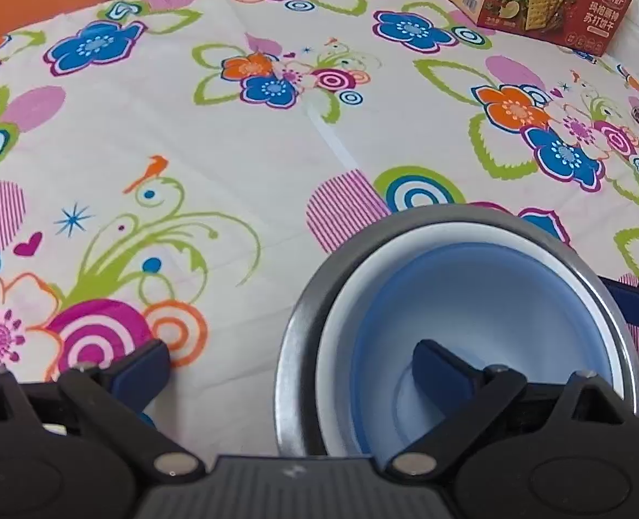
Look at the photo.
Does the camera see the spot at (334, 243) at a greater distance than the spot at (493, 417)? True or false?
=> True.
What is the distance between the spot at (131, 45) and the spot at (11, 115), measured point to point? Round it.
=> 11 cm.
From where this photo was taken, how far away is the spot at (139, 137)? Round it.
=> 21 cm.
Compute the depth of the spot at (637, 318) in camera coordinates. Round it.
=> 15 cm.
What's the camera depth reading for the spot at (162, 227)? Round it.
=> 18 cm.
the depth at the spot at (131, 45)? Round it.
=> 26 cm.
Distance of the spot at (11, 115) from the lens? Round it.
=> 21 cm.
